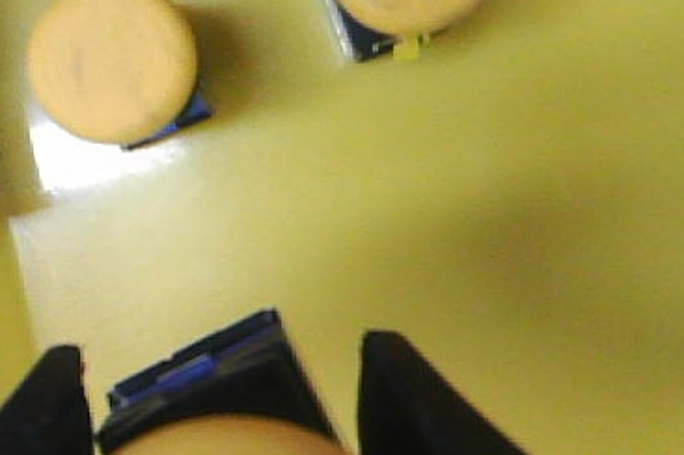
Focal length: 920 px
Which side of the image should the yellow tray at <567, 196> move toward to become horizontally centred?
left

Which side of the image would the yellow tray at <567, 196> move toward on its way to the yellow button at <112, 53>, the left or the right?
left

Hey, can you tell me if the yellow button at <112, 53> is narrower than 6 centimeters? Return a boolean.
true

